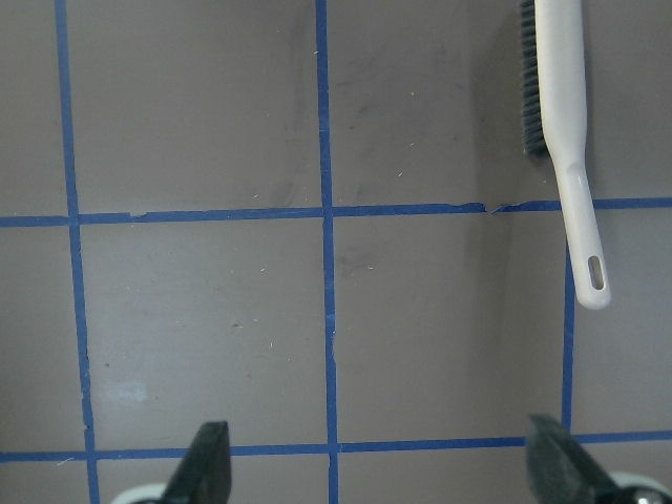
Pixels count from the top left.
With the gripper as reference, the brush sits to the right.
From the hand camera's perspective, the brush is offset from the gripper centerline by 0.219 m up.
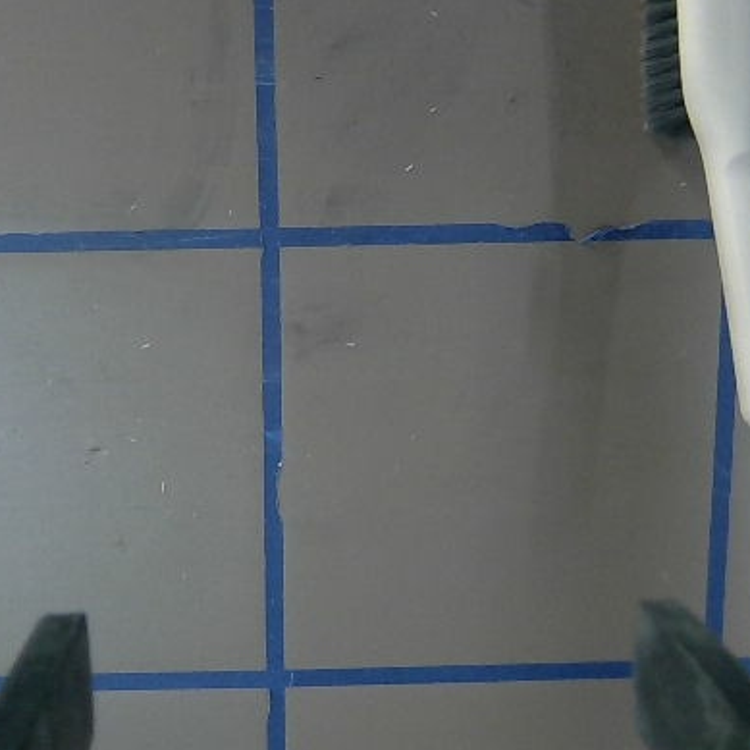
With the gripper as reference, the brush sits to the right.
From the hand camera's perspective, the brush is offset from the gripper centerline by 0.144 m up.
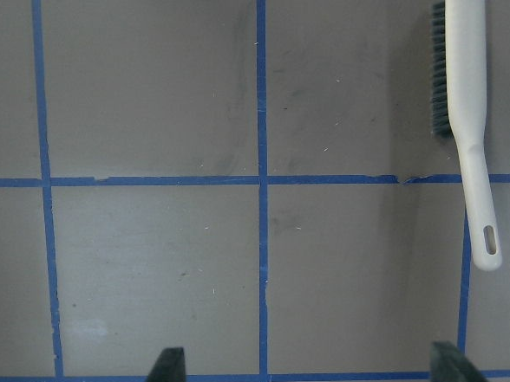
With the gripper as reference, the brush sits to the right.
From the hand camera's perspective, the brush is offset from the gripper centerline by 0.145 m up.
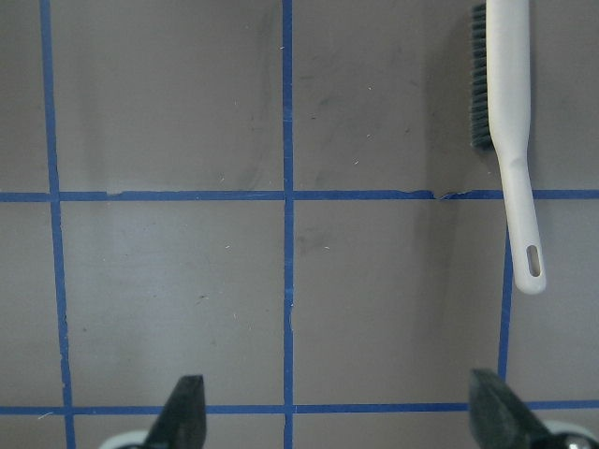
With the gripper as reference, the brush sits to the right.
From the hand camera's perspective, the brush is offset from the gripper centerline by 0.133 m up.
